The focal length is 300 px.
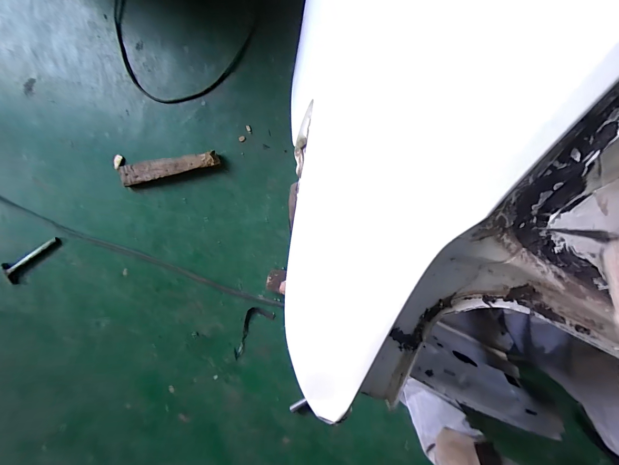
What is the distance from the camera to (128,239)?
1147 mm

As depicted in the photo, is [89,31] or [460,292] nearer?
[460,292]

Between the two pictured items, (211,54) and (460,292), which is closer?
(460,292)

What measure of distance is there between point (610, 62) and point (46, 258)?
5.113 feet

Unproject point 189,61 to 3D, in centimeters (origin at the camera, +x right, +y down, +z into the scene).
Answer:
(-41.9, -59.3, 105.1)

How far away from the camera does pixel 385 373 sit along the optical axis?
369 millimetres

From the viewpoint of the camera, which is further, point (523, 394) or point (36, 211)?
point (36, 211)

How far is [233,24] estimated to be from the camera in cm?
103.4

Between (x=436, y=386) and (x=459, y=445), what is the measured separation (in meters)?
0.118

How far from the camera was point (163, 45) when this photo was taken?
3.541ft

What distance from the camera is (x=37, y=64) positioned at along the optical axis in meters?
1.141

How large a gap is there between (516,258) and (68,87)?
1.452 m

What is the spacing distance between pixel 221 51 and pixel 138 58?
31.3cm

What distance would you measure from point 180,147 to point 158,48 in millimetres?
376

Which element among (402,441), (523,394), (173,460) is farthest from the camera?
(173,460)

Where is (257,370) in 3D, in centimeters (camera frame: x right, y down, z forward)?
(-19.6, 51.4, 112.8)

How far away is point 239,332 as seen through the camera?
1.137m

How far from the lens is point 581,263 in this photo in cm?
23.2

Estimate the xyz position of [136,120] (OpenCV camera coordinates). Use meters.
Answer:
(-0.620, -0.398, 1.078)

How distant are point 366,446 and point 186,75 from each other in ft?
4.761

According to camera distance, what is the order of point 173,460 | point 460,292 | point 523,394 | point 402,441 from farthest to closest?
point 173,460, point 402,441, point 523,394, point 460,292

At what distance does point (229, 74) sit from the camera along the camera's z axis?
3.375 ft

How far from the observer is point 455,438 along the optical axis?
594 millimetres
